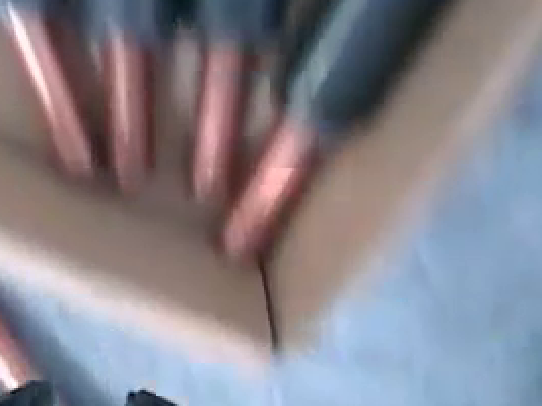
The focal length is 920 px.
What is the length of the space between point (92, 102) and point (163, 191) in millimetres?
23

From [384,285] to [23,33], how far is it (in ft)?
0.296

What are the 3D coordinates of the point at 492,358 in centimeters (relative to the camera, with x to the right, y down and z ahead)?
(4.6, 3.3, 20.5)

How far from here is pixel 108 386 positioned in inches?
7.85

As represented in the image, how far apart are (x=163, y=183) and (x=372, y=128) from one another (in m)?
0.041

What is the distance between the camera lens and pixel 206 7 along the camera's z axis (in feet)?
0.520

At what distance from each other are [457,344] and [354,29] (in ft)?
0.257

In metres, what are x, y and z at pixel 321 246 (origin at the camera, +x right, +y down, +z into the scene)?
(0.009, 0.008, 0.166)

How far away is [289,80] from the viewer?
0.167 metres

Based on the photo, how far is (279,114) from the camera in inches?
6.90

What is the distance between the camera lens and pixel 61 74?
16.4 centimetres

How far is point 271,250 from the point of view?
0.602 feet

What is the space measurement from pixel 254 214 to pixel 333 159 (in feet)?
0.059

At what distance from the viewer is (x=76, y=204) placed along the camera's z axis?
0.552 feet

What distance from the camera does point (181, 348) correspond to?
0.198m

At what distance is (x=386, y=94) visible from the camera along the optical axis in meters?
0.167

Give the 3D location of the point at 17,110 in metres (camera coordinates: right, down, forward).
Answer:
(-0.049, -0.018, 0.174)
